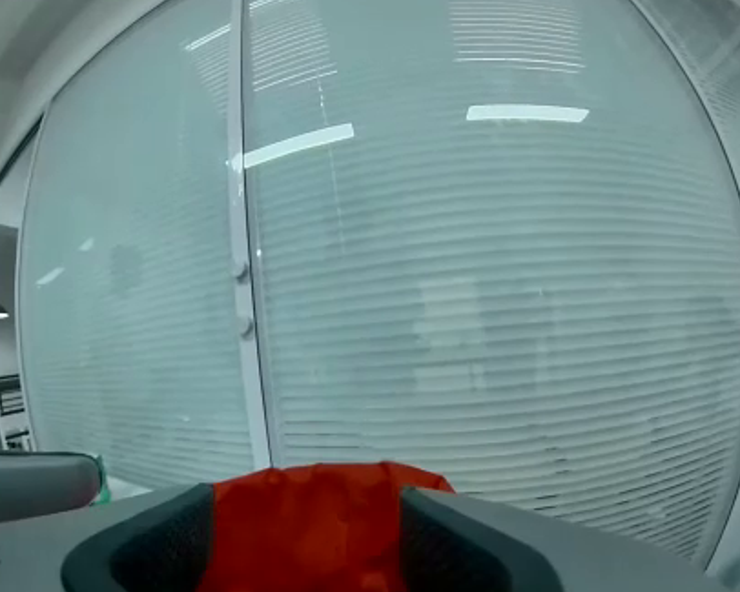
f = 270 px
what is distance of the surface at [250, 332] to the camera It's roughly 40.3 cm from the lens.
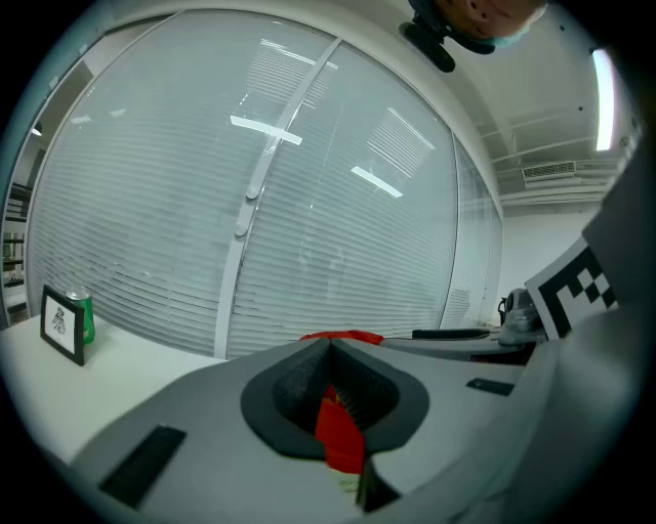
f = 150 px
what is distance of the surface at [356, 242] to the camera It's roughly 48.4 cm from the lens.
